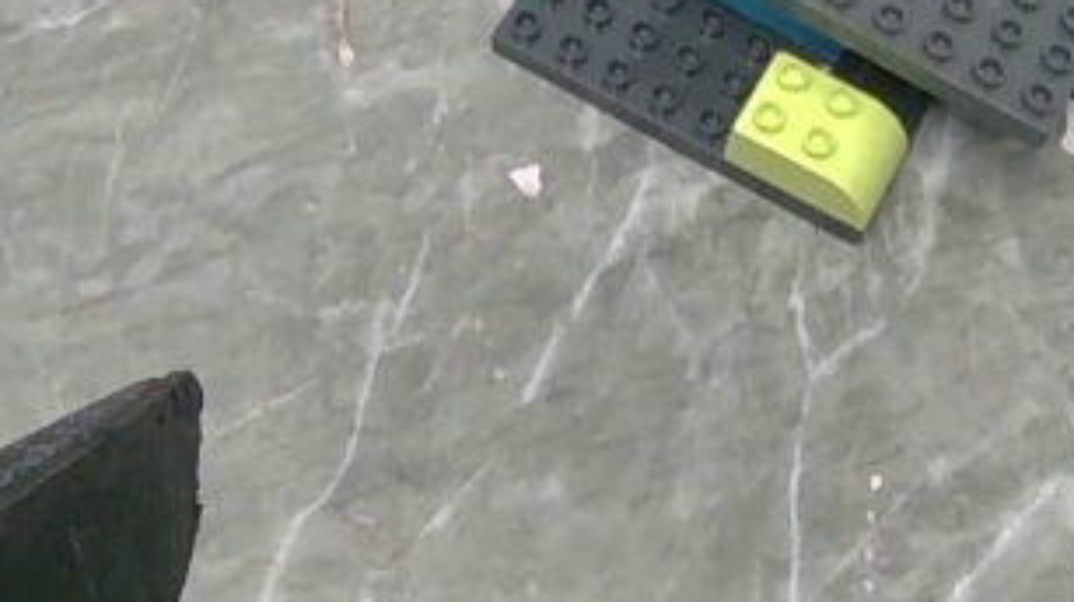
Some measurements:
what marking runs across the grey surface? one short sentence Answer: Thin whitish veins run across it, like in marble.
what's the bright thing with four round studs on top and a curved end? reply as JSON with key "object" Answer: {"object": "toy building brick"}
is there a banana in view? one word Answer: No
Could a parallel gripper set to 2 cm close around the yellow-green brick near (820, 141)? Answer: No
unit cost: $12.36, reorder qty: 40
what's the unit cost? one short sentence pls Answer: The unit cost is $12.36.
